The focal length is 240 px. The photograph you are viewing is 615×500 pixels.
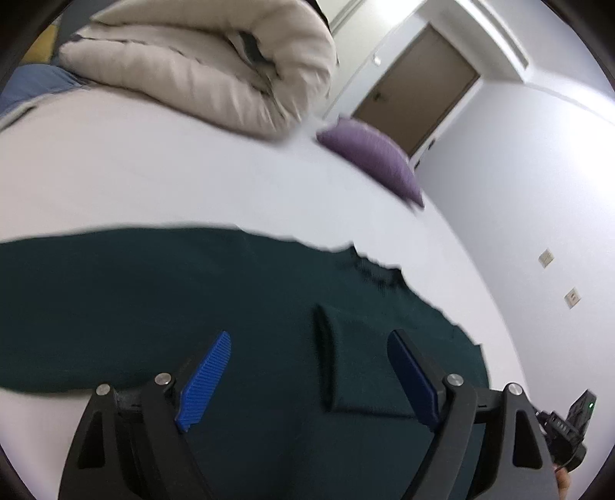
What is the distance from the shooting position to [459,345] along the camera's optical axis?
0.314 m

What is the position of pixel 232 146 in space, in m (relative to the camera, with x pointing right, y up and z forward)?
(-0.137, 0.211, 0.370)

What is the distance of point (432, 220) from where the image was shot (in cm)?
80.2

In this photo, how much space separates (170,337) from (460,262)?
778 millimetres

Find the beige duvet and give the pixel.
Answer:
(200, 65)

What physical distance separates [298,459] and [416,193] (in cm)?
78.2

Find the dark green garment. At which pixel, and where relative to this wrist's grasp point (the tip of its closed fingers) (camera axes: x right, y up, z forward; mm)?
[134,307], offset (-118, 5, -5)

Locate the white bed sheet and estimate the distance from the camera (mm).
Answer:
[153, 173], 228 mm

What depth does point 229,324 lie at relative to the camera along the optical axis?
161mm

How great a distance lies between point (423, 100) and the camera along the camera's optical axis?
187.6 centimetres

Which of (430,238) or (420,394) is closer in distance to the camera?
(420,394)

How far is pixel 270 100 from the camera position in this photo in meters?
0.386

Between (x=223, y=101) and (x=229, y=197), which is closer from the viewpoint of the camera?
(x=229, y=197)

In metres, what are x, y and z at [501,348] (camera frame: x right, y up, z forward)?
(0.501, -0.221, 0.426)

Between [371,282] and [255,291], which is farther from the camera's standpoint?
[371,282]

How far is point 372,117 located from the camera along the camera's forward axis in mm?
2098

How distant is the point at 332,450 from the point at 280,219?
0.260 m

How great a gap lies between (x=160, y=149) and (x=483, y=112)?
2809 mm

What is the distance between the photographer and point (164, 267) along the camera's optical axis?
15.9 centimetres

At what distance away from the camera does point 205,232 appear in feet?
0.671
